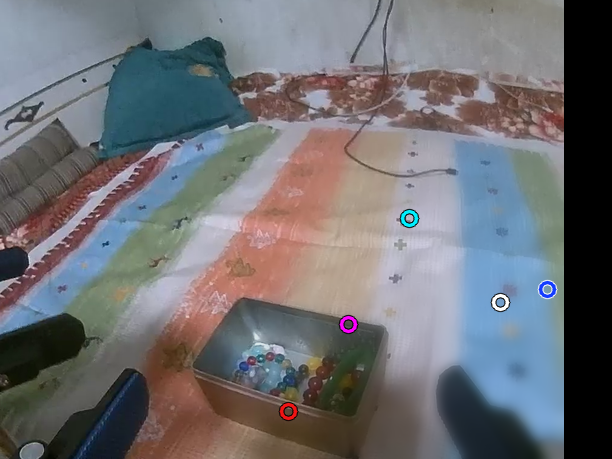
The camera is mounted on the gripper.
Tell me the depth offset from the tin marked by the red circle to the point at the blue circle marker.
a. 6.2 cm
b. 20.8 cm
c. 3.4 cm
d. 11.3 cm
d
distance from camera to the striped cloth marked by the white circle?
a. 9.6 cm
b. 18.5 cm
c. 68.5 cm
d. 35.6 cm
d
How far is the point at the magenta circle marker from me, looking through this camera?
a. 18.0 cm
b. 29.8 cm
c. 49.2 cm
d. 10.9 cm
b
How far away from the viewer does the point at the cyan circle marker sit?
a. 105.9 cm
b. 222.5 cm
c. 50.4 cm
c
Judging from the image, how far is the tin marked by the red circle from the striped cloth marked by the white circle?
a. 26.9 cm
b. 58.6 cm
a
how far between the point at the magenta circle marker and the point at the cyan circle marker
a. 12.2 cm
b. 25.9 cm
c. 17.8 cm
b
